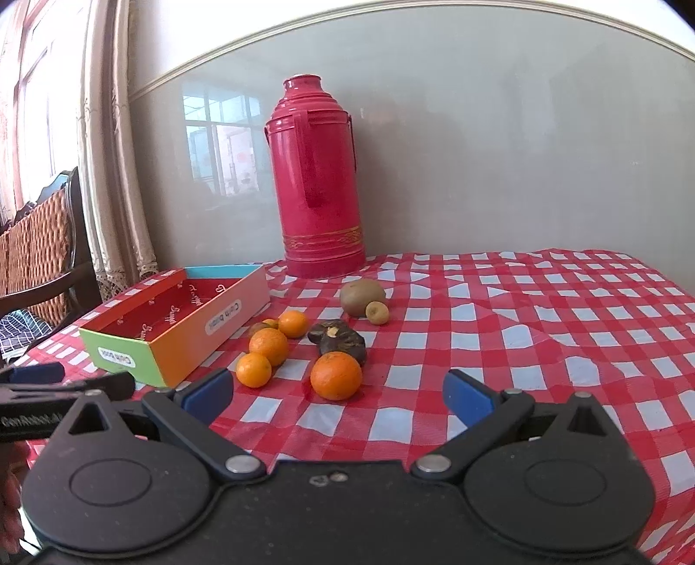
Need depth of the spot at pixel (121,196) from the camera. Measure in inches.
28.5 inches
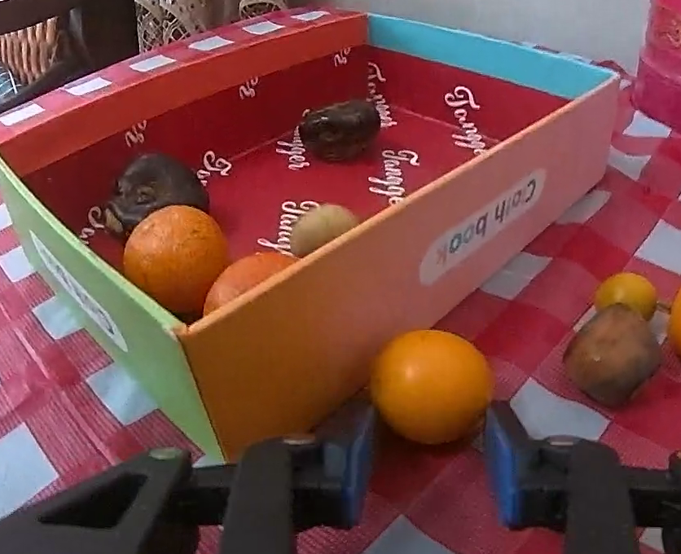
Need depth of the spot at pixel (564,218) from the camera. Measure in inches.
10.2 inches
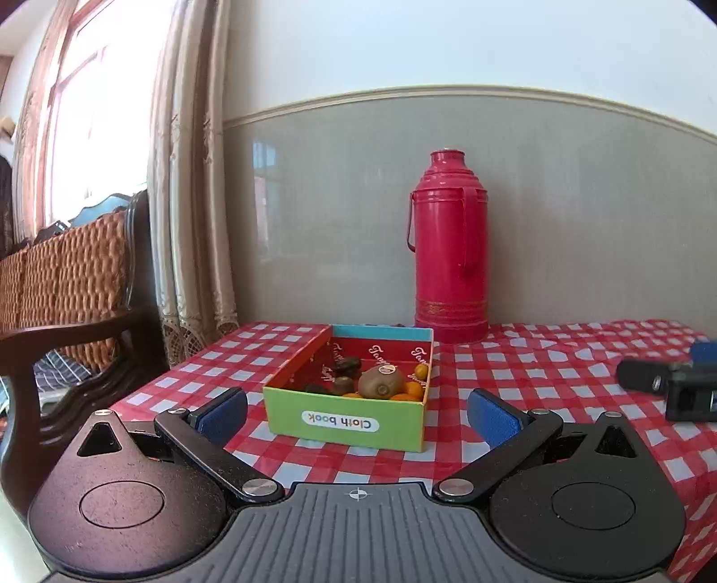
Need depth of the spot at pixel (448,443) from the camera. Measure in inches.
12.5 inches
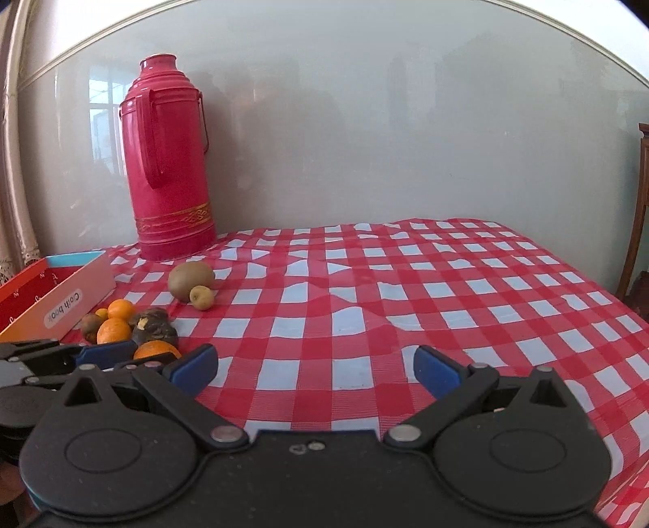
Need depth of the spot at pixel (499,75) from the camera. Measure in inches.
18.1 inches
